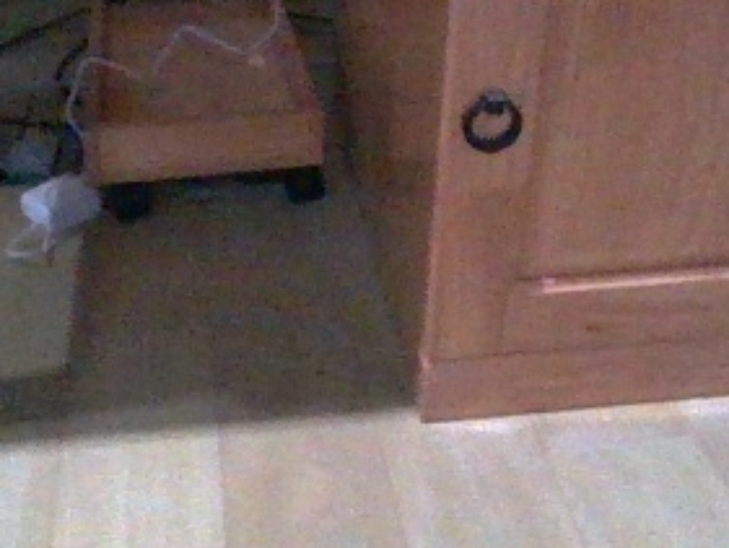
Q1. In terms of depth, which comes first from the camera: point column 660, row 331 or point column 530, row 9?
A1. For point column 660, row 331 versus point column 530, row 9, closer to the camera is point column 530, row 9.

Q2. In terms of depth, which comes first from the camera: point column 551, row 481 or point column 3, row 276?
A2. For point column 551, row 481 versus point column 3, row 276, closer to the camera is point column 551, row 481.

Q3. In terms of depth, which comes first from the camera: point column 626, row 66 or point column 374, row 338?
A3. For point column 626, row 66 versus point column 374, row 338, closer to the camera is point column 626, row 66.

